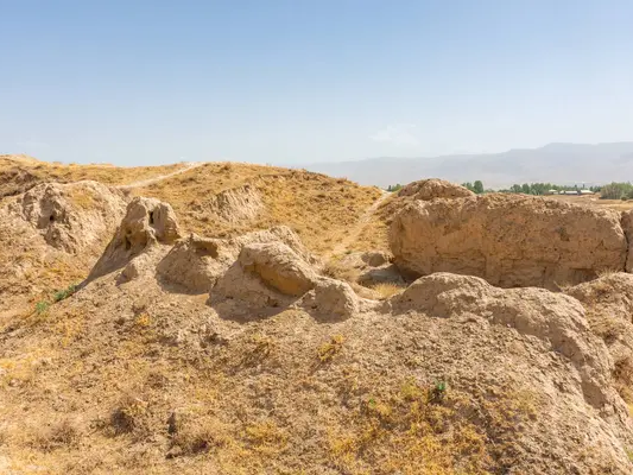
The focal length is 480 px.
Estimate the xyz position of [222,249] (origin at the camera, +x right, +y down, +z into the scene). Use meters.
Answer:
(-2.60, 0.35, 13.32)

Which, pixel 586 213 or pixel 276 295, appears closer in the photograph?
pixel 276 295

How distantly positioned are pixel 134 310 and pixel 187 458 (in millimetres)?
4948

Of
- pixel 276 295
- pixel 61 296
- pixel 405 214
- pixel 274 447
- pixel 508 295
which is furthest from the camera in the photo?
pixel 405 214

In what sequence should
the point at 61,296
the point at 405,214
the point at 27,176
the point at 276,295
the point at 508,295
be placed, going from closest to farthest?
1. the point at 508,295
2. the point at 276,295
3. the point at 61,296
4. the point at 405,214
5. the point at 27,176

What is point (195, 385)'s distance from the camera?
949 centimetres

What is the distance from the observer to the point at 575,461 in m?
6.77

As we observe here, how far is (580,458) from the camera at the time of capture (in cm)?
680

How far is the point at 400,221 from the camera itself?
763 inches

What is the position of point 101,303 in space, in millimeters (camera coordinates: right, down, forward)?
(-5634, 1728, 12519)

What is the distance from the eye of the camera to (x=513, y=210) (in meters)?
17.0

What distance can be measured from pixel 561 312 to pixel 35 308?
44.6ft

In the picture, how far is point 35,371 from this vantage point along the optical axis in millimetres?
10554

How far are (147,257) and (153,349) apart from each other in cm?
392

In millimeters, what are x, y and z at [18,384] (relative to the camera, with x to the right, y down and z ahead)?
(-6363, 3132, 10144)

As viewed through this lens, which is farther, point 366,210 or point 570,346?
point 366,210

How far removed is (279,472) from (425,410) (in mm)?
2471

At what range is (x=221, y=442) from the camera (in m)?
8.02

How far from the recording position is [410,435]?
749cm

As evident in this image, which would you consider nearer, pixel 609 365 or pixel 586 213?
pixel 609 365

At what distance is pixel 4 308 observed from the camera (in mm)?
17374

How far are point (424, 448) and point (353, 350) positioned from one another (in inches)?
94.4

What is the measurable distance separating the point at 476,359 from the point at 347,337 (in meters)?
2.47
